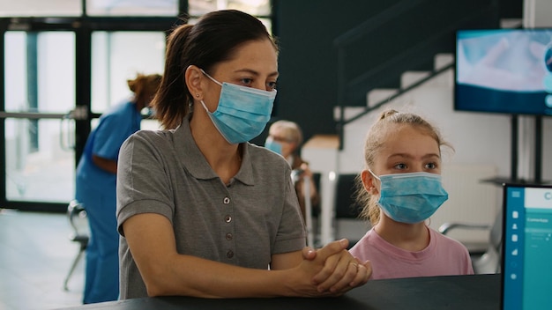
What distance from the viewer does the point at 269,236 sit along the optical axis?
5.16ft

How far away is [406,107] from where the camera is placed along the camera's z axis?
7.78 feet

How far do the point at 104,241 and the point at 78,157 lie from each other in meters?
3.75

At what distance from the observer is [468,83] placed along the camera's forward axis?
19.4ft

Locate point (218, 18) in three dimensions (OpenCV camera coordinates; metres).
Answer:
(-0.12, -0.29, 1.57)

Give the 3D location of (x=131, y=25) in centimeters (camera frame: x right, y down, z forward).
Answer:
(-144, -129, 743)

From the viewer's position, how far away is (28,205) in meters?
7.76

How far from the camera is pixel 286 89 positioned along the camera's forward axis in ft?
23.2

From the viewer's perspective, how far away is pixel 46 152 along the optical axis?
25.8 feet

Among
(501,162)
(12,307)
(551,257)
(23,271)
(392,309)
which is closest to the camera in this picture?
(551,257)

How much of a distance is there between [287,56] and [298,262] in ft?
18.4

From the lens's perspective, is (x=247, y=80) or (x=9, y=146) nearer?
(x=247, y=80)

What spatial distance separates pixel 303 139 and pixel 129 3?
228cm

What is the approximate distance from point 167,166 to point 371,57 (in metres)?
5.60

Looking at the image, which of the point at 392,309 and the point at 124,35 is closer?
the point at 392,309

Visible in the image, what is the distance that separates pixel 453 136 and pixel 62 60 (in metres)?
4.00

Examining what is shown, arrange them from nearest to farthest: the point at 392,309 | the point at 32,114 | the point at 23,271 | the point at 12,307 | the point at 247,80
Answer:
the point at 392,309, the point at 247,80, the point at 12,307, the point at 23,271, the point at 32,114

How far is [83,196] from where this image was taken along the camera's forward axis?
3.95m

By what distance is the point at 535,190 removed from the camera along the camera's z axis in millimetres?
922

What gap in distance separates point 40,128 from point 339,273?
7.02 metres

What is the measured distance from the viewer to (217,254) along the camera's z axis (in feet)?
4.94

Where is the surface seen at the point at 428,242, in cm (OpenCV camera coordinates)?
(39, 22, 190)

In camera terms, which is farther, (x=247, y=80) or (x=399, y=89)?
(x=399, y=89)
